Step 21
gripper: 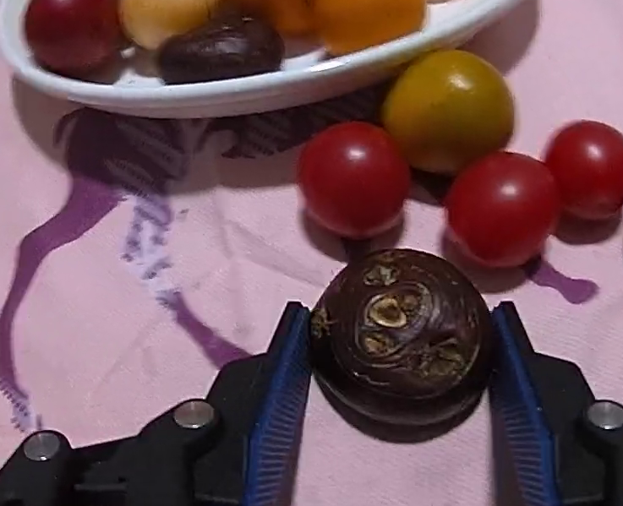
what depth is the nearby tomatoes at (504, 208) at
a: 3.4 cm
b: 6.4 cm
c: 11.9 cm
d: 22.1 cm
c
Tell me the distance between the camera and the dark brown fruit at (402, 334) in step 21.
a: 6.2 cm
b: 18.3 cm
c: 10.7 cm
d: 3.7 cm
c
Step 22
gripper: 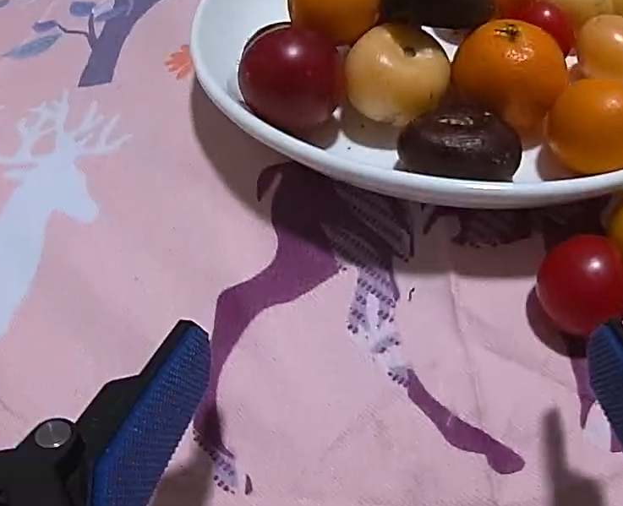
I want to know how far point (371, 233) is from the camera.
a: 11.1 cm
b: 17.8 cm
b
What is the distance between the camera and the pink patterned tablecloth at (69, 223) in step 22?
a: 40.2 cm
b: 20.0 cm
b
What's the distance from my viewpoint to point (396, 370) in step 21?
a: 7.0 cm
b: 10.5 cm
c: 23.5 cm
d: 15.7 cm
b
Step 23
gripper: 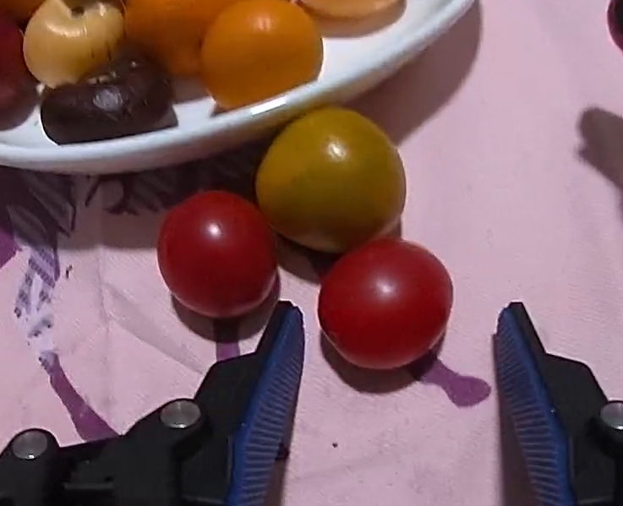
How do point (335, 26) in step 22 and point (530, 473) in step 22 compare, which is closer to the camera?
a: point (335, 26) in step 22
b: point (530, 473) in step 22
b
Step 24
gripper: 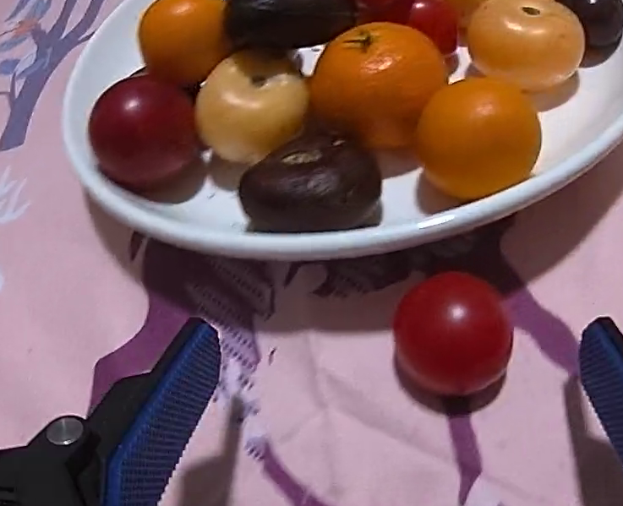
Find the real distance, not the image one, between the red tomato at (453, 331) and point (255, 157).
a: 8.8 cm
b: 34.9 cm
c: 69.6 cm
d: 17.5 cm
a
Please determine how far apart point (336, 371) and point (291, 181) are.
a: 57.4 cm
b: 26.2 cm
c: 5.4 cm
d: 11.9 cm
c
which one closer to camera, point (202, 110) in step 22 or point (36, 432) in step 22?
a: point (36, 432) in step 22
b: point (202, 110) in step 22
a
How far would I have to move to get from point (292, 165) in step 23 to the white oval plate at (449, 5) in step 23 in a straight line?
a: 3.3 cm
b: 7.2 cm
b
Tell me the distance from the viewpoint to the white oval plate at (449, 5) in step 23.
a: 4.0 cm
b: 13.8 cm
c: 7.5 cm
b
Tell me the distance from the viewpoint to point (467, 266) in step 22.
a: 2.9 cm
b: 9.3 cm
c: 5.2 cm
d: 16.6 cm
d
